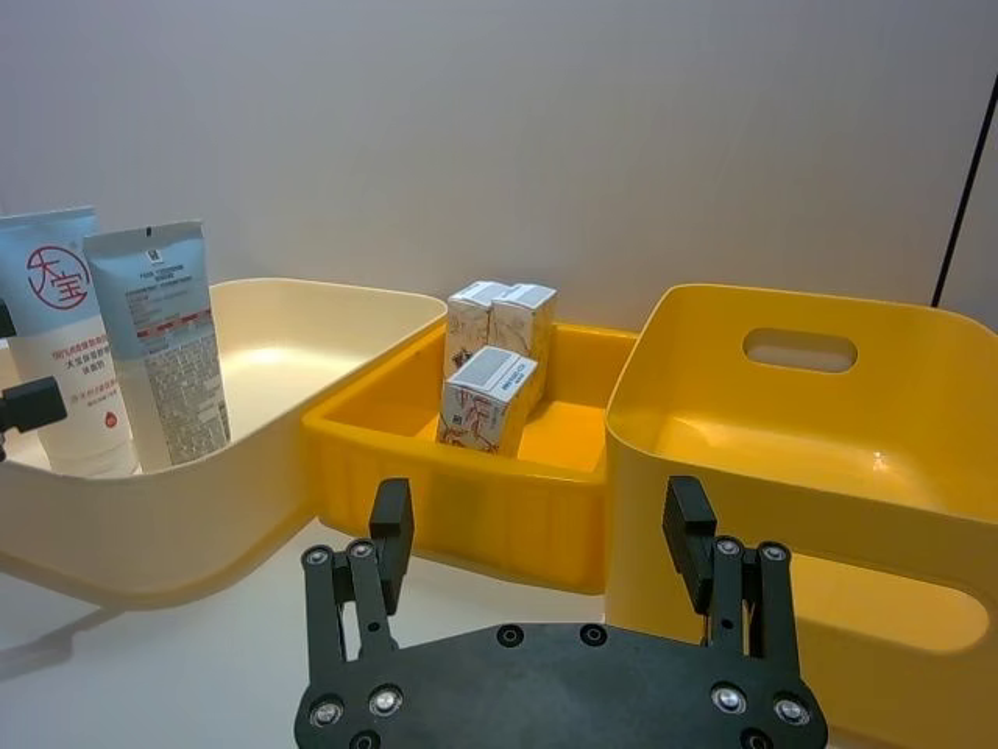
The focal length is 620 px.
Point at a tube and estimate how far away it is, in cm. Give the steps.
Location: (150, 280)
Edge pixels: (113, 355), (215, 336)
Apparent size = √((215 - 113)² + (355 - 336)²) = 104 px
Physical size ≈ 5.7 cm
Distance from the camera = focal length × physical size / apparent size = 620 × 5.7 / 104 = 34.0 cm
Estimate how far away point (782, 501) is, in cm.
20.9
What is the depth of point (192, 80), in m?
0.578
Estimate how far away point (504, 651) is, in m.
0.119
